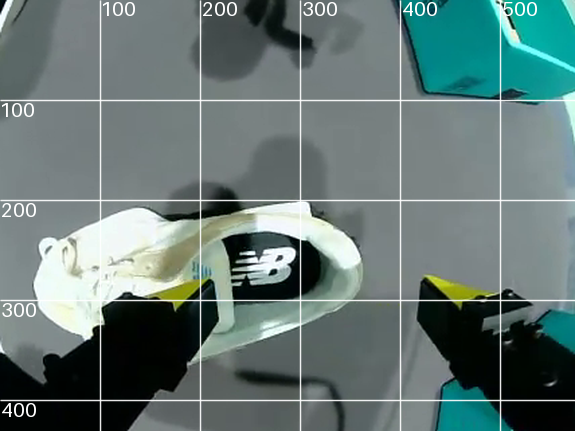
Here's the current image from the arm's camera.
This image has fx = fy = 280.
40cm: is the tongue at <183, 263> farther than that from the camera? no
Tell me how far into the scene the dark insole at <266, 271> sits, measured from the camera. ~22.4cm
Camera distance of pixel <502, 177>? ~31.7cm
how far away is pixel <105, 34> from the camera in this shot ~23.1cm
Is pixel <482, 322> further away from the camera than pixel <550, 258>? no
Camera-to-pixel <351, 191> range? ~28.0cm
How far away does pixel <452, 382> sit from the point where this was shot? ~30.6cm
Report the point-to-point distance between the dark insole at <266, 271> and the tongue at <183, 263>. ~8.2cm
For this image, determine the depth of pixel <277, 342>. ~27.0cm
